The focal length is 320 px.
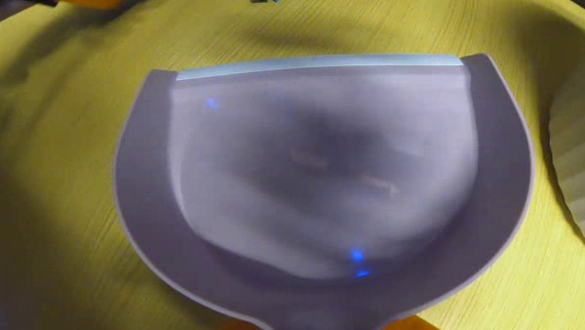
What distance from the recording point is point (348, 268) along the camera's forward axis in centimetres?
13.3

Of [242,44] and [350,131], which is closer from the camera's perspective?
[350,131]

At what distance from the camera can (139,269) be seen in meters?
0.161

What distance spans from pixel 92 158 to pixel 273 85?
144 mm

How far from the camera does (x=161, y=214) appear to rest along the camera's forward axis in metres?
0.137

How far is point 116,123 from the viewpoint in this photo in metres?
0.200

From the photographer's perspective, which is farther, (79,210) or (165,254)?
(79,210)

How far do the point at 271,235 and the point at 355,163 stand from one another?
5.6cm

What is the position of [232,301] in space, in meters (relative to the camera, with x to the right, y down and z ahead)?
(-0.025, 0.060, 0.110)

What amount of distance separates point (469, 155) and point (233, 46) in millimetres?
183

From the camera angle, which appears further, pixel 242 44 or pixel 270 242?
pixel 242 44

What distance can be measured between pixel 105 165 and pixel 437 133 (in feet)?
0.680

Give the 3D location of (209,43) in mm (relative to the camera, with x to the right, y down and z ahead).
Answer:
(-67, -107, 221)

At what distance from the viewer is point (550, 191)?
153 millimetres

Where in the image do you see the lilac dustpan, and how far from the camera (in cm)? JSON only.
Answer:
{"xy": [323, 164], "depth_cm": 14.9}

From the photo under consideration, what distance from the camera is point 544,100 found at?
181 millimetres

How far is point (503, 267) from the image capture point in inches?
5.50

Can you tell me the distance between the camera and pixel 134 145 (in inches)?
5.59
